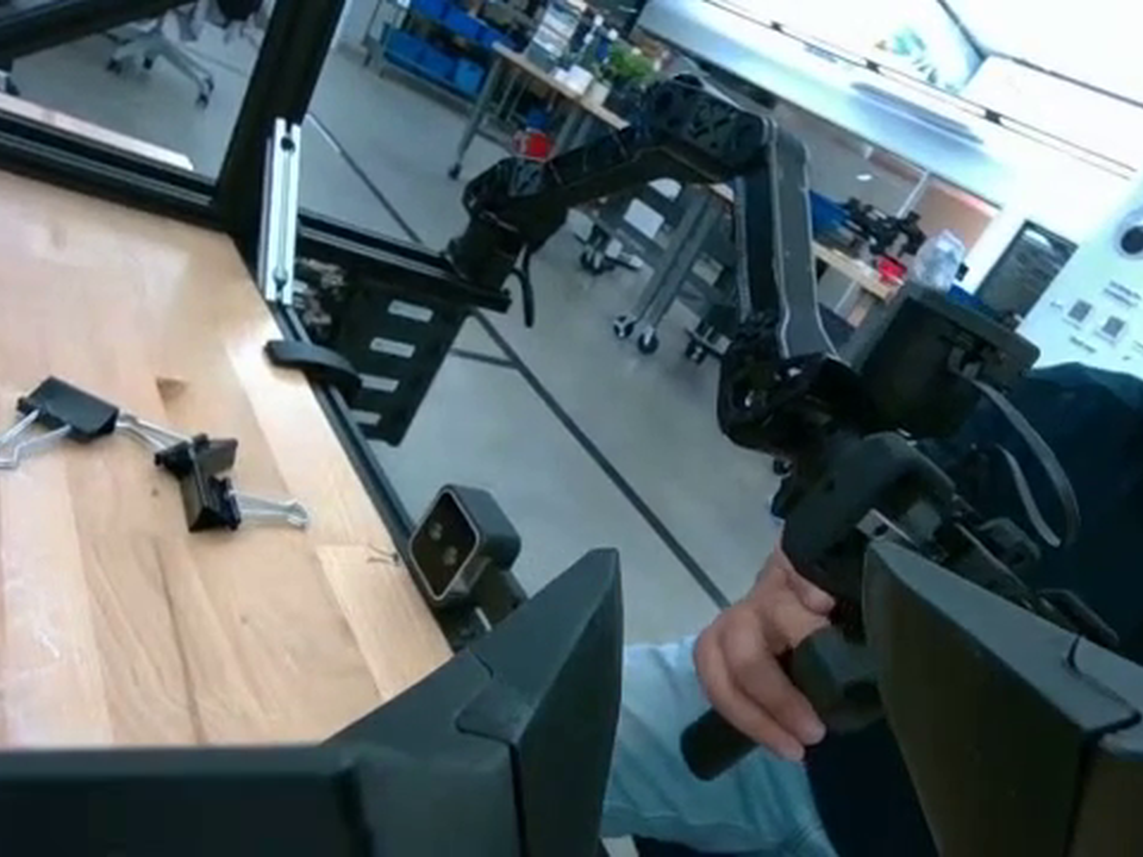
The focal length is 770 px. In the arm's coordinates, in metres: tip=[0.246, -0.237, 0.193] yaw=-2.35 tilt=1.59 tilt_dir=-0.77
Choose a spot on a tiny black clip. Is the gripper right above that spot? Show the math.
Tiny black clip: at (196, 460)
Where the gripper would land: below the picture
Error right in the picture ≈ -0.165 m
Error up in the picture ≈ 0.243 m
Picture right, in the arm's axes = (cos(yaw), sin(yaw)) = (cos(-2.35), sin(-2.35)) = (-0.703, -0.711)
Picture up, in the arm's axes = (-sin(yaw), cos(yaw)) = (0.711, -0.703)
Move = error right × picture right + error up × picture up = -0.165 × (-0.703, -0.711) + 0.243 × (0.711, -0.703) = (0.289, -0.054) m
New position = tip + move = (0.246, -0.237) + (0.289, -0.054) = (0.535, -0.291) m
Length of the move = √(0.289² + (-0.054)²) = 0.294 m
Lined up (within 0.02 m)? 0.294 ≥ 0.02, so no
